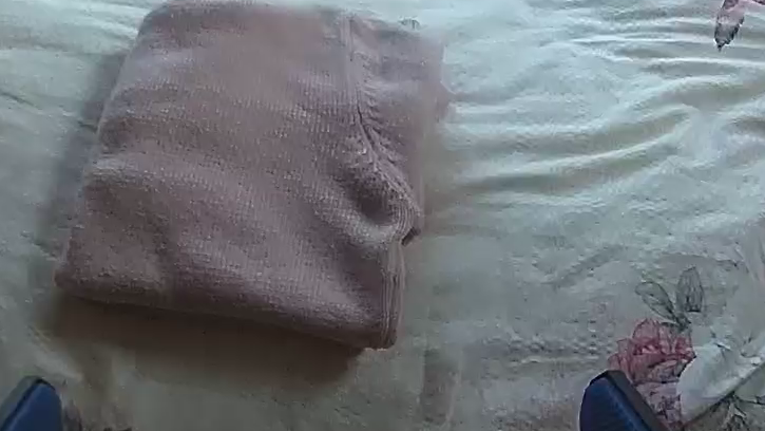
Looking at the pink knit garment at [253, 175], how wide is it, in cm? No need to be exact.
21 cm
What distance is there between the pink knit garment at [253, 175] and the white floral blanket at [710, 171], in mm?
348 mm
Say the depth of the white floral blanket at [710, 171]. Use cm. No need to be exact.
44 cm
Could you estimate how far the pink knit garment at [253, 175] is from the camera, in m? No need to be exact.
0.40 m
